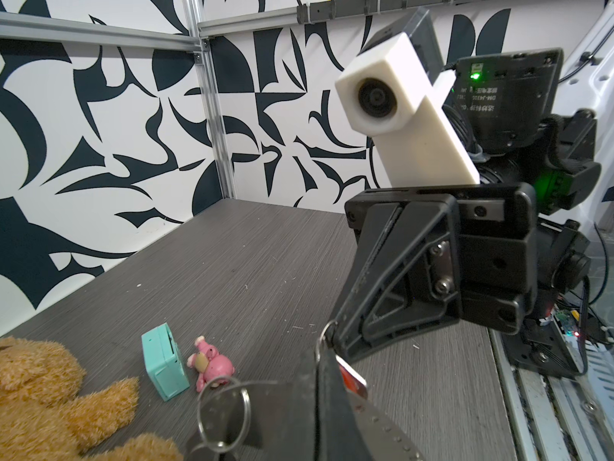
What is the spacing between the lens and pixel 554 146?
181mm

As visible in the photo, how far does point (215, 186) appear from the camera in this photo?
34.33 inches

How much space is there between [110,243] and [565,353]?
83.0cm

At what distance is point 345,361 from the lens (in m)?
0.111

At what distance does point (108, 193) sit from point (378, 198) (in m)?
0.643

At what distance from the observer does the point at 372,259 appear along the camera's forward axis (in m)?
0.126

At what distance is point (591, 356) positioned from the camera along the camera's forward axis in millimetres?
328

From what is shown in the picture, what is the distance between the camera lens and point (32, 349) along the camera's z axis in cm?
29.0

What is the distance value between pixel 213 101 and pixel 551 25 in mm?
812

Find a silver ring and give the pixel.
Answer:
(222, 415)

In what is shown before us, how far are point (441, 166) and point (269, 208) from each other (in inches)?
26.40

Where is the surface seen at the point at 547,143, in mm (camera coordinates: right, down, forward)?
(179, -61, 183)

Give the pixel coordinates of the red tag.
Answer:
[350,377]

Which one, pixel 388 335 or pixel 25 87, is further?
pixel 25 87

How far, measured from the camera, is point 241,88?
2.432ft

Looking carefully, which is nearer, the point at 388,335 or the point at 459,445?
the point at 388,335

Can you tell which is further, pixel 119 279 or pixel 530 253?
pixel 119 279

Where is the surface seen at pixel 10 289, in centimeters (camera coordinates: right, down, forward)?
(-50.6, 9.2, 46.2)

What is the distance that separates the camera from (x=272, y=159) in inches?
31.74
